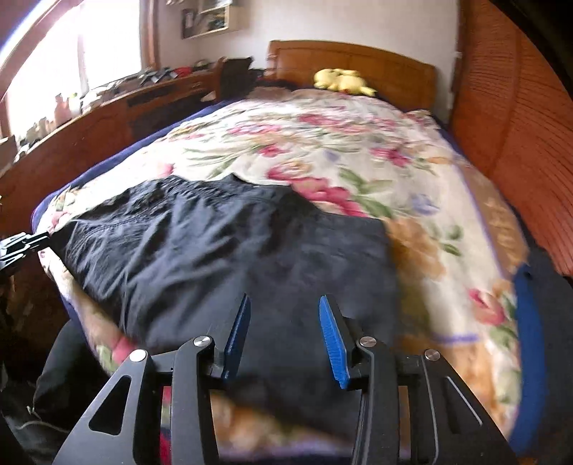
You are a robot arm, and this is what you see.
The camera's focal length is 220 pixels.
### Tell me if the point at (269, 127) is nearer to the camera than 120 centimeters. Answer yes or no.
Yes.

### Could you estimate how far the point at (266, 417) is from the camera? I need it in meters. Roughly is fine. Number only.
0.19

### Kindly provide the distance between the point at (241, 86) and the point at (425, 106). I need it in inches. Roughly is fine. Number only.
59

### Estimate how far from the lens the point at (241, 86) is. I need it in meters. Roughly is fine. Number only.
1.33

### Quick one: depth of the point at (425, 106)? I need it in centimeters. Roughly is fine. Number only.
130

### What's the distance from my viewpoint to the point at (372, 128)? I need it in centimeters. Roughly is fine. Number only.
98

